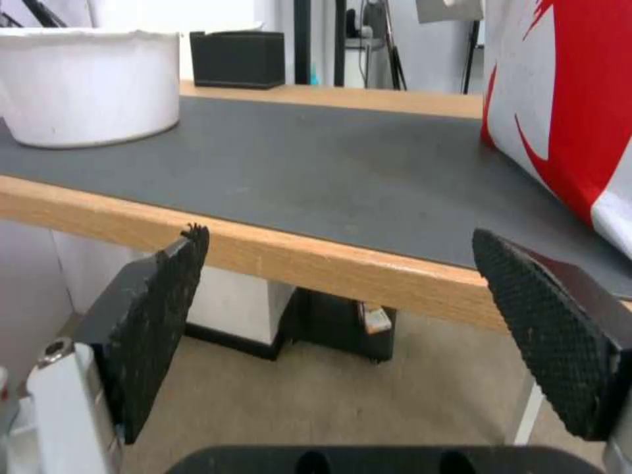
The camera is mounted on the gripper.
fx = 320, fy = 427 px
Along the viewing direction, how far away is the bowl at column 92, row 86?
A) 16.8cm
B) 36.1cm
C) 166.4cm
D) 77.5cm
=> B
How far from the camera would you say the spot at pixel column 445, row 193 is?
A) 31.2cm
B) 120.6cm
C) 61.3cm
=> A
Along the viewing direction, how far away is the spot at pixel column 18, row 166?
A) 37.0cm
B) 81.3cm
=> A
